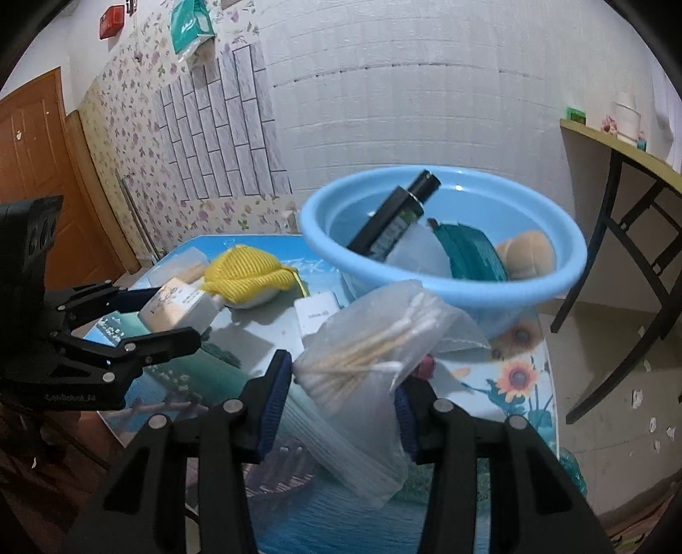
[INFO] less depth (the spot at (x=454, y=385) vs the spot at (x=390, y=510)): the spot at (x=390, y=510)
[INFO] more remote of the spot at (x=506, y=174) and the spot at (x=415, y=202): the spot at (x=506, y=174)
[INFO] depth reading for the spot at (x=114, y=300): 15.0 cm
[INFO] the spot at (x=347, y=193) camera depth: 27.5 cm
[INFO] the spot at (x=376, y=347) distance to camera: 9.3 cm
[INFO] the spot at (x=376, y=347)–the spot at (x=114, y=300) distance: 19.9 cm
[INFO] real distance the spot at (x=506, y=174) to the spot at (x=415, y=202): 61.6 cm
